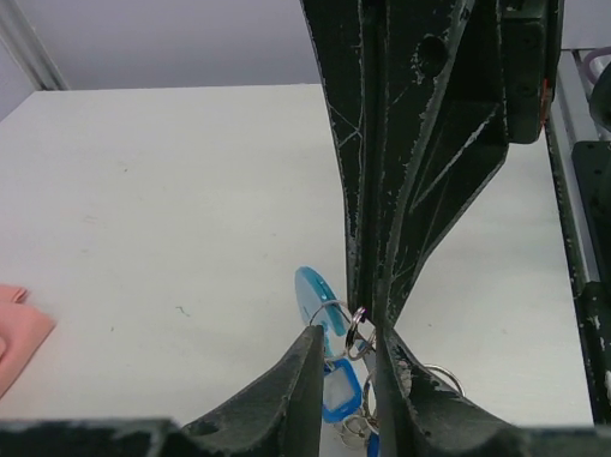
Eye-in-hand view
Along the tool axis, the pink cloth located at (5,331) sits beyond the tool tip by 116 millimeters.
For the fingers to line up with the pink cloth, the hand should shift 268 millimeters to the left.
